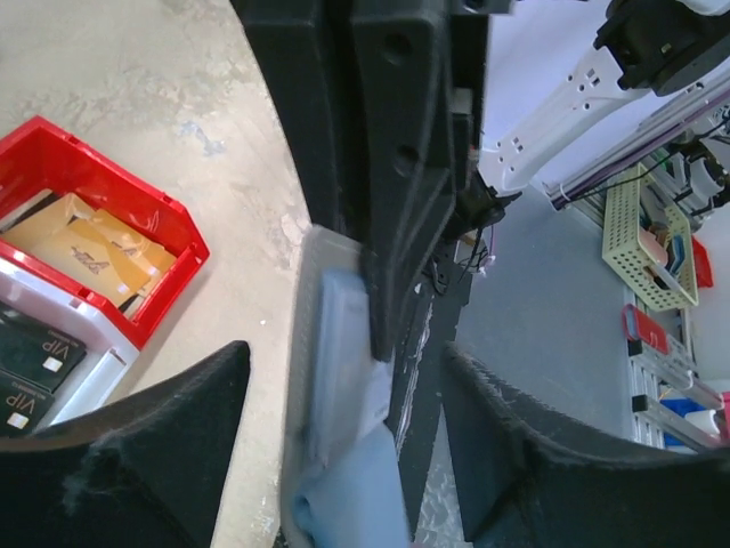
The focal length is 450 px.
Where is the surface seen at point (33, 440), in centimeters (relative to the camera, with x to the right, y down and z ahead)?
(-5.3, 2.5, 6.9)

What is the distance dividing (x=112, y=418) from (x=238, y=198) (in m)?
0.486

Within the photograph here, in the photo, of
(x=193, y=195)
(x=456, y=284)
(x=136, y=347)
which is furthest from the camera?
(x=456, y=284)

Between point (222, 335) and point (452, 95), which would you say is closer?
point (452, 95)

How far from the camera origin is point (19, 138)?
0.361 metres

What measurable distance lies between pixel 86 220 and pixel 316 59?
398 millimetres

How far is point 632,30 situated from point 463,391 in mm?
421

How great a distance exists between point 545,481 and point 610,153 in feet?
2.991

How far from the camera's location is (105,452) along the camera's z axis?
0.065 meters

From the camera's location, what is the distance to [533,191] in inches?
35.24

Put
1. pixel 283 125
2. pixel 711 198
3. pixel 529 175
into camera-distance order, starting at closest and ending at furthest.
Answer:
pixel 283 125, pixel 529 175, pixel 711 198

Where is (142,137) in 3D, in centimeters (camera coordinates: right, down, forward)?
(-26.2, -16.0, 50.3)

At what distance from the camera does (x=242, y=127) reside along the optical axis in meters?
0.583

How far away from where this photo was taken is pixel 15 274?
321 millimetres

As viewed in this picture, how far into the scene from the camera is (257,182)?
562 millimetres

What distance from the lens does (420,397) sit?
552 millimetres

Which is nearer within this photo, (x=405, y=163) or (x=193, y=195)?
(x=405, y=163)

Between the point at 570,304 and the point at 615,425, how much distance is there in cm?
21.5

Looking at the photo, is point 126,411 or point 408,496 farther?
point 408,496

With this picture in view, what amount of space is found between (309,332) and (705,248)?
3731 millimetres

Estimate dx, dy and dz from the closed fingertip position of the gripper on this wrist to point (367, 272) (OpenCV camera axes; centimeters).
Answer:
(0.7, -2.7, 0.5)

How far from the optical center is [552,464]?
0.061 meters

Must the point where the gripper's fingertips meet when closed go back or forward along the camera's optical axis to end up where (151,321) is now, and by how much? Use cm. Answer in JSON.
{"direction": "forward", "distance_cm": 24.6}

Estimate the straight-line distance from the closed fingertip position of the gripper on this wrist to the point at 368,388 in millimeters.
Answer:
19

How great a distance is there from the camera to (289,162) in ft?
1.973

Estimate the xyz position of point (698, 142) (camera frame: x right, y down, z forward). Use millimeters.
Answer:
(587, -243, 785)

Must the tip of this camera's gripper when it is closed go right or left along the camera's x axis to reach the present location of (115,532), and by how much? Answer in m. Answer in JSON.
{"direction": "left", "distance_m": 0.031}
